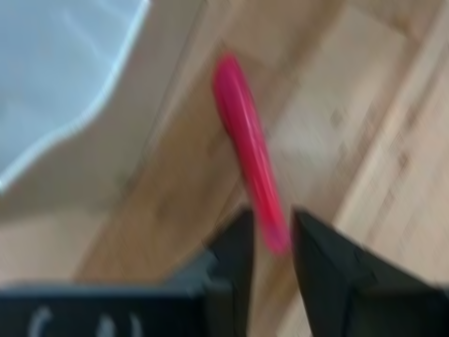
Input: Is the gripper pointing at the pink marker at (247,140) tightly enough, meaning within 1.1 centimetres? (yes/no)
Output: No
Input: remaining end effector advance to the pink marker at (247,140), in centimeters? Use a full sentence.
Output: The axial distance from the jaws to the pink marker at (247,140) is 3.2 centimetres.
